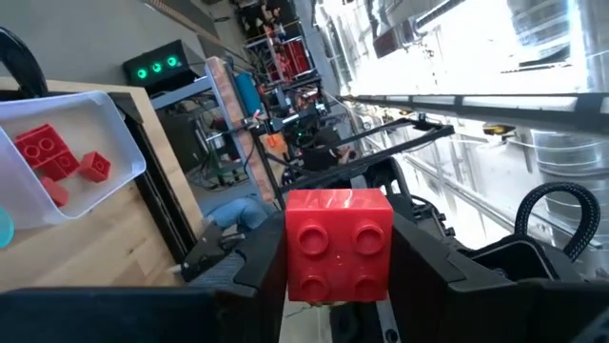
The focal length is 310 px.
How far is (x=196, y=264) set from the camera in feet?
1.97

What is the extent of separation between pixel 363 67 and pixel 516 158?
2999 millimetres

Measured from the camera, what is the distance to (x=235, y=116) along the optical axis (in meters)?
1.57

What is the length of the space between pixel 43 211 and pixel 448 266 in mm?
377

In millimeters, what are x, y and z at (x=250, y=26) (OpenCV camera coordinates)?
(-1031, -2730, 5653)

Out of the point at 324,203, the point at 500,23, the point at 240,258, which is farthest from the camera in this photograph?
the point at 500,23

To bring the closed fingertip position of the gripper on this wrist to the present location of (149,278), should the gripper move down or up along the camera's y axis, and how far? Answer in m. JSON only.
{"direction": "down", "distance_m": 0.149}

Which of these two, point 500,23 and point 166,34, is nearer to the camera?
point 500,23

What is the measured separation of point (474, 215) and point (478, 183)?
47.3cm

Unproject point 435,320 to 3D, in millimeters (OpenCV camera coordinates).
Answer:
(28, 31, 66)

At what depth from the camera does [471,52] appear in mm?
3102

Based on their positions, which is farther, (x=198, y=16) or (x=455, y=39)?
(x=198, y=16)

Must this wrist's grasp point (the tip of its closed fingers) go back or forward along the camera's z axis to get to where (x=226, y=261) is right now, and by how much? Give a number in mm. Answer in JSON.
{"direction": "back", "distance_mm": 40}

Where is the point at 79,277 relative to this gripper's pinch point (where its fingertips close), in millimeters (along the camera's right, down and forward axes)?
(-288, 107, 263)

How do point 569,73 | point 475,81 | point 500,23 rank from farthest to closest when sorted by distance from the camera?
1. point 475,81
2. point 500,23
3. point 569,73

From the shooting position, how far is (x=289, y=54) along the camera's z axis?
556.9 cm

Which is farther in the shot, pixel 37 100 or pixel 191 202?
pixel 191 202

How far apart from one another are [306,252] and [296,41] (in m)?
6.00

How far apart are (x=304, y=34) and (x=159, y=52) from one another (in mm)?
3746

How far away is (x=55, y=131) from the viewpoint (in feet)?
1.18

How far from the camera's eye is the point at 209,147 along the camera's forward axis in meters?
2.66

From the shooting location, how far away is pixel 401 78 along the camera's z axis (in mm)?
4816

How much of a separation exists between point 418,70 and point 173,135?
3.52 meters

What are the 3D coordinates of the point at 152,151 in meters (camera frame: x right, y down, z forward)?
(-0.301, -0.044, 0.600)

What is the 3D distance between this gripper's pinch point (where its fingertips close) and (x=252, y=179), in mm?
1538

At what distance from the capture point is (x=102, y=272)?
0.41m

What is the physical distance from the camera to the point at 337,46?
546.4cm
